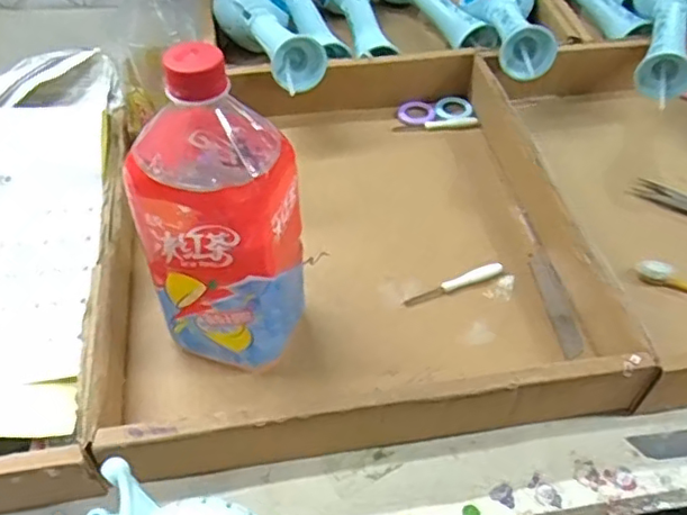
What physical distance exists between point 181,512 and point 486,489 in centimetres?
21.1

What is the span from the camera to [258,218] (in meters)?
0.358

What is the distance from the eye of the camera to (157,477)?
1.355 ft

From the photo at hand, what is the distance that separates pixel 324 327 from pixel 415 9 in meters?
0.445

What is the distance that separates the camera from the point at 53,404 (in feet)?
1.340

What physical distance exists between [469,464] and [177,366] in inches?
8.16

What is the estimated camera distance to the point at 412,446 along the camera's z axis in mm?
433

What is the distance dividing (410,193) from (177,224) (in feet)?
0.877

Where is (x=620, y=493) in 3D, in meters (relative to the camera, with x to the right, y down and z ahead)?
(0.173, 0.147, 0.416)

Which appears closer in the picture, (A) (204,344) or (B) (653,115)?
(A) (204,344)

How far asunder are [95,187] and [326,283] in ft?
0.639

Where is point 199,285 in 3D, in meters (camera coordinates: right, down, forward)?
(-0.087, 0.017, 0.404)

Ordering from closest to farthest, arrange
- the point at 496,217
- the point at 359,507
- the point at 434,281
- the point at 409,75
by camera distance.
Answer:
the point at 359,507 → the point at 434,281 → the point at 496,217 → the point at 409,75

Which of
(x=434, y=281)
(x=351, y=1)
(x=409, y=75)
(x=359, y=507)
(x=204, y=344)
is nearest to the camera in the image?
(x=359, y=507)

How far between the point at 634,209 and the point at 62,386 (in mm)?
475

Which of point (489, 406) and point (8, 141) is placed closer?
point (489, 406)

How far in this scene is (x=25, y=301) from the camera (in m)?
0.455

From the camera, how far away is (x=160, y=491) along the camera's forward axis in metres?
0.410

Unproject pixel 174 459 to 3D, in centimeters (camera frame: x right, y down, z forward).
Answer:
(-10.6, 12.7, 41.8)

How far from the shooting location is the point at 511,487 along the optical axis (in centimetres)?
41.8

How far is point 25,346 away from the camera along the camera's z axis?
0.433 meters

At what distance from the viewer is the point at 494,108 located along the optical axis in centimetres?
61.5

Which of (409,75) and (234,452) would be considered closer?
(234,452)
